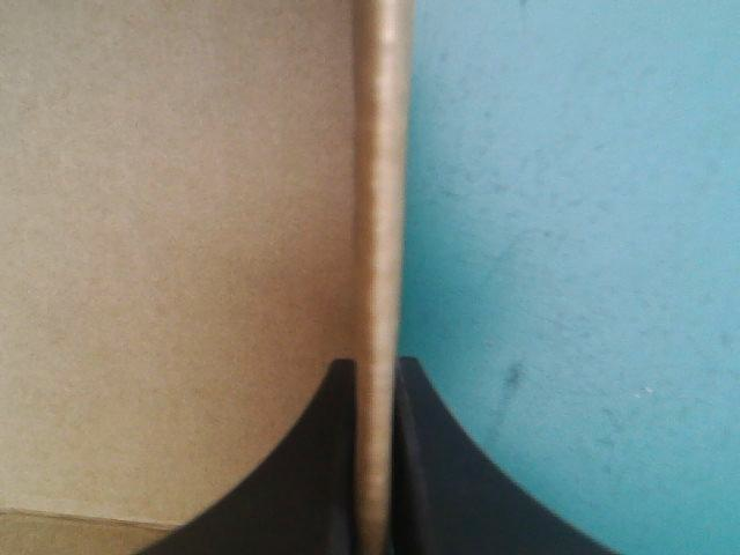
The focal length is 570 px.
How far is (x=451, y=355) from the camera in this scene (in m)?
0.23

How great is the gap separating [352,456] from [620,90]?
189mm

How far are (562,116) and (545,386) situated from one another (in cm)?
10.8

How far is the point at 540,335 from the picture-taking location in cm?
23.1

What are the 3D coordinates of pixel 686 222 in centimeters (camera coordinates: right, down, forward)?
(12.2, -1.1, 22.2)

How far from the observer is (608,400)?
0.23 meters

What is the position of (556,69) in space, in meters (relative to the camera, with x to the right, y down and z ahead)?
(0.072, -0.069, 0.221)

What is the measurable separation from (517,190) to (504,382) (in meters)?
0.08

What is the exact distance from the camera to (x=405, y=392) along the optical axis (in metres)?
0.10

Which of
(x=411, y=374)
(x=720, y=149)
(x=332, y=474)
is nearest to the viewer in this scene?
(x=332, y=474)

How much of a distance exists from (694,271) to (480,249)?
3.23 inches

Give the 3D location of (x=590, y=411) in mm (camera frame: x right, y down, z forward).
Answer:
(89, 65, 231)

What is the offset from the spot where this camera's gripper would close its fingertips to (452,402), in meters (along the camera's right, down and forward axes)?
(0.033, 0.031, 0.114)

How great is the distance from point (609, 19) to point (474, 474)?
7.79 inches

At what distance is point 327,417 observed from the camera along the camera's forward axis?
0.09 m

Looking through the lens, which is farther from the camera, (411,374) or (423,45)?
(423,45)

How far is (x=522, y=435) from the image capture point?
23.4 centimetres

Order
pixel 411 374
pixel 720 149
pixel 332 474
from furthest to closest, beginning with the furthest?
1. pixel 720 149
2. pixel 411 374
3. pixel 332 474

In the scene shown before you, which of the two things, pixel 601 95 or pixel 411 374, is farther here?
pixel 601 95

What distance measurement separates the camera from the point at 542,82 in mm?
222

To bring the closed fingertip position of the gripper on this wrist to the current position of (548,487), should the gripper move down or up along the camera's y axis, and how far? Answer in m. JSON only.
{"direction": "down", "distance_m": 0.064}

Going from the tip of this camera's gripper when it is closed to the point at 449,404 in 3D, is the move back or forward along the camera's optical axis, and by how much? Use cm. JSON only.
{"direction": "forward", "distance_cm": 11.4}

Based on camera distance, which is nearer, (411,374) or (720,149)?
(411,374)

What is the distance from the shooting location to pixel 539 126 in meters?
0.22

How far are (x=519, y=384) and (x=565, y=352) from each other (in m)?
0.02

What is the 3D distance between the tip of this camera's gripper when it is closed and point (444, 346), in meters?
0.12

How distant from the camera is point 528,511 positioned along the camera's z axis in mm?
69
